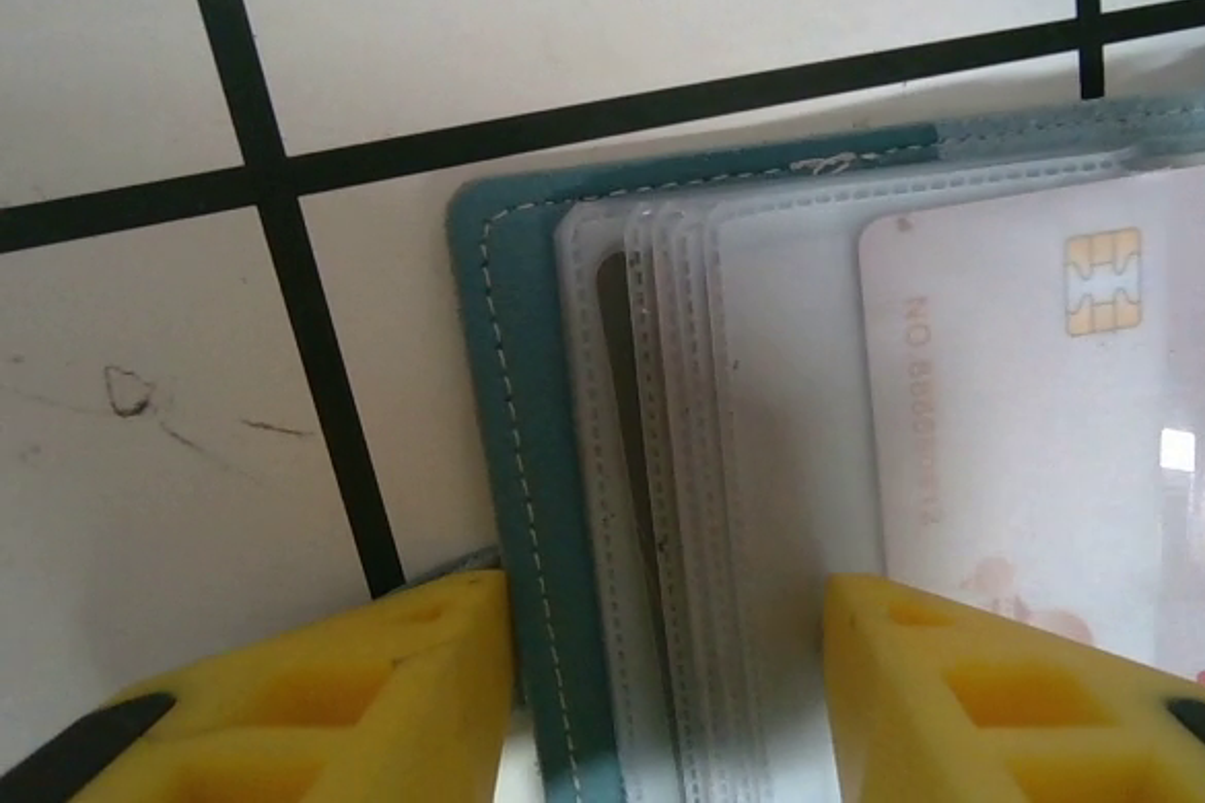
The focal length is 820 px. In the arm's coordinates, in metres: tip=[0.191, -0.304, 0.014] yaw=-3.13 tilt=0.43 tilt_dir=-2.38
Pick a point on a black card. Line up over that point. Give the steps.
Black card: at (625, 412)
Where the gripper would land: (667, 610)
Offset right in the picture ≈ -0.006 m
Offset up in the picture ≈ 0.025 m
Picture right, in the arm's axes = (cos(yaw), sin(yaw)) = (cos(-3.13), sin(-3.13)) = (-1.000, -0.012)
Picture up, in the arm's axes = (-sin(yaw), cos(yaw)) = (0.012, -1.000)
Move = offset right × picture right + offset up × picture up = -0.006 × (-1.000, -0.012) + 0.025 × (0.012, -1.000) = (0.006, -0.025) m
New position = tip + move = (0.191, -0.304) + (0.006, -0.025) = (0.197, -0.329) m
Distance to move = √(0.006² + (-0.025)²) = 0.026 m
Lined up to begin with (within 0.02 m)? 0.026 ≥ 0.02, so no
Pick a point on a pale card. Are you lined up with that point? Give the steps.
Pale card: at (1051, 431)
Where the gripper would land: (667, 610)
Offset right in the picture ≈ 0.046 m
Offset up in the picture ≈ 0.019 m
Picture right, in the arm's axes = (cos(yaw), sin(yaw)) = (cos(-3.13), sin(-3.13)) = (-1.000, -0.012)
Picture up, in the arm's axes = (-sin(yaw), cos(yaw)) = (0.012, -1.000)
Move = offset right × picture right + offset up × picture up = 0.046 × (-1.000, -0.012) + 0.019 × (0.012, -1.000) = (-0.046, -0.020) m
New position = tip + move = (0.191, -0.304) + (-0.046, -0.020) = (0.145, -0.324) m
Distance to move = √((-0.046)² + (-0.020)²) = 0.050 m
Lined up (within 0.02 m)? 0.050 ≥ 0.02, so no
